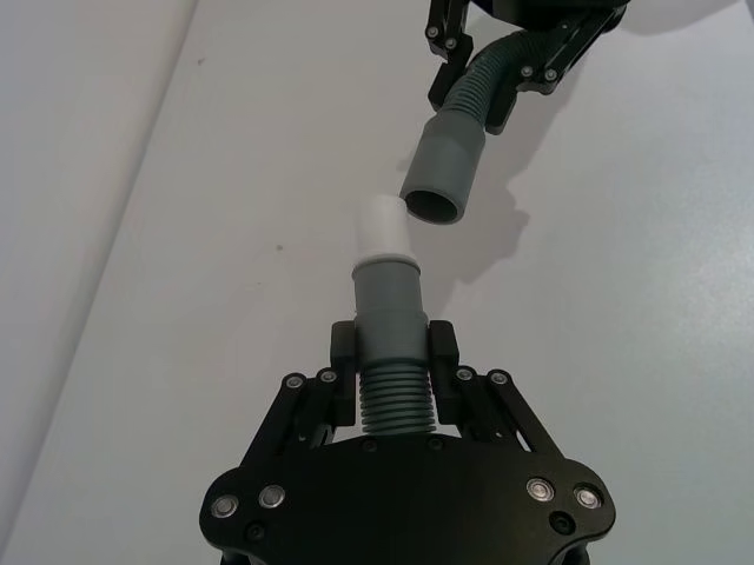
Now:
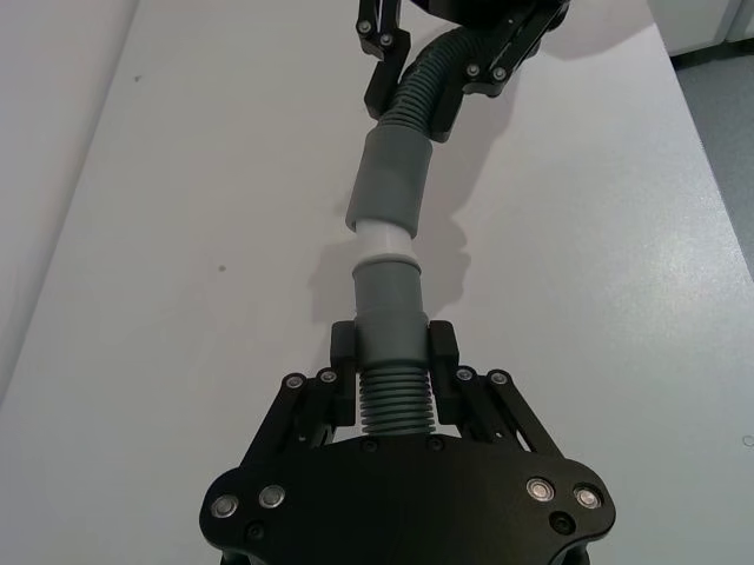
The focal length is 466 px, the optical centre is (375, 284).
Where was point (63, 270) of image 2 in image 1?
[132, 245]
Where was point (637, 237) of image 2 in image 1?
[716, 229]
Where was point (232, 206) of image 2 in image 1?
[294, 188]
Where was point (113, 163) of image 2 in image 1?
[179, 144]
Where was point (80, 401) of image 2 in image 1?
[148, 370]
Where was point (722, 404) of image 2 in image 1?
out of view
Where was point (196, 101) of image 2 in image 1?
[258, 86]
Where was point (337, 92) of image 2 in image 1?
[398, 77]
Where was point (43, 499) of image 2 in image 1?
[114, 459]
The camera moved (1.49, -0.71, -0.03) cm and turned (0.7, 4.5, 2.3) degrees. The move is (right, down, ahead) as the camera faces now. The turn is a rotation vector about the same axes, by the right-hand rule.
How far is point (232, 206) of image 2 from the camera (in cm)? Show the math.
In image 1: (294, 188)
Lens distortion: small
With the camera's turn undone = (294, 188) rotated by (-0.7, -4.5, -2.3) degrees = (252, 196)
Shift in x = 252 - 232 = 20 px
Pixels from centre = 252 - 375 = -123 px
Depth = (focal length * move right - pixels from centre * move ahead) / shift = (466 * 1.49 - (-123) * (-0.03)) / 20 = (694.34 - 3.69) / 20 = 690.65 / 20 = 34.5 cm
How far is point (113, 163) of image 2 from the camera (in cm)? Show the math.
In image 1: (179, 144)
Lens distortion: small
With the camera's turn undone = (179, 144) rotated by (-0.7, -4.5, -2.3) degrees = (130, 154)
Shift in x = 130 - 113 = 17 px
Pixels from centre = 130 - 375 = -245 px
Depth = (focal length * move right - pixels from centre * move ahead) / shift = (466 * 1.49 - (-245) * (-0.03)) / 17 = (694.34 - 7.35) / 17 = 686.99 / 17 = 40.4 cm
